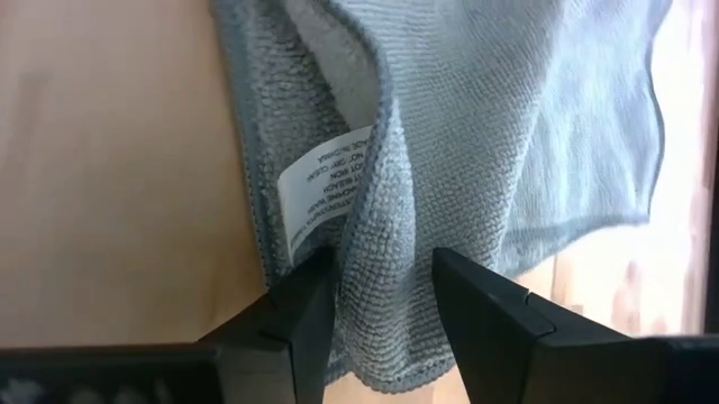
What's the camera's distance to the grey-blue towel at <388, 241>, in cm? 9cm.
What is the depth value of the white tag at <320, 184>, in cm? 10cm.
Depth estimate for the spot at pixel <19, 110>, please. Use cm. 7cm.
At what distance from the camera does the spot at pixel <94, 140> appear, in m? 0.08m.
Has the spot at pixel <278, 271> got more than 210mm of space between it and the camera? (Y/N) N.
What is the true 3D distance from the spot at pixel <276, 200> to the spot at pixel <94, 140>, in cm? 4cm.
